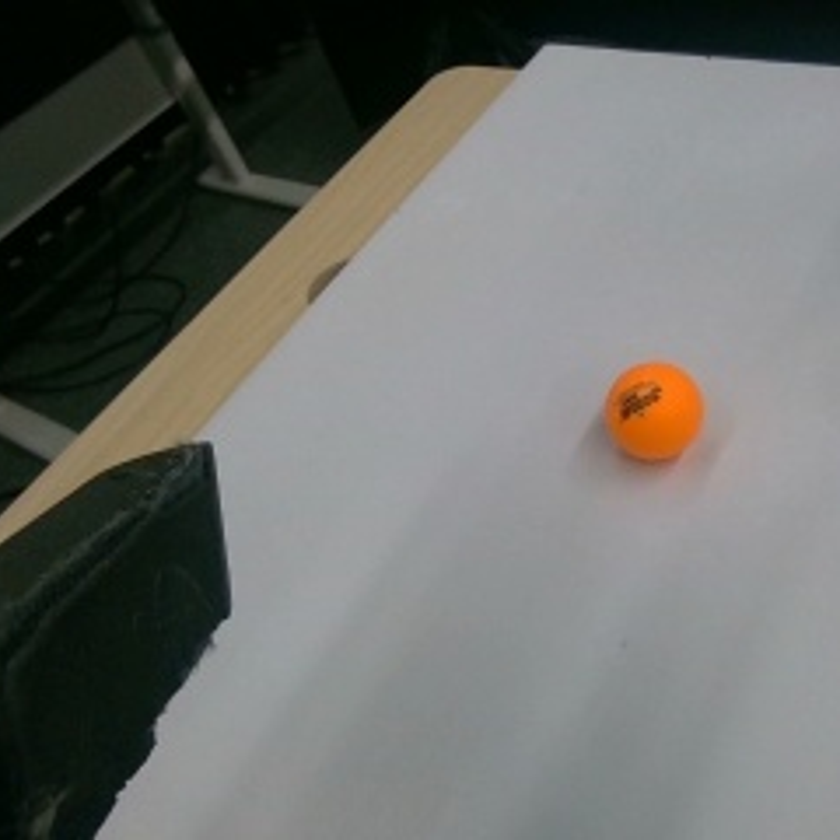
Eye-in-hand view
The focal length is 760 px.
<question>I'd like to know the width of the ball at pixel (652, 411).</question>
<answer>I'd estimate 1.5 inches.</answer>
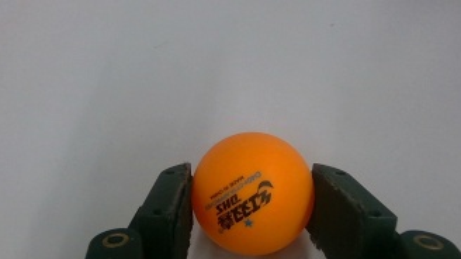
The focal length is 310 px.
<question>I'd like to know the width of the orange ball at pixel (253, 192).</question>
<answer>I'd estimate 1.3 inches.</answer>
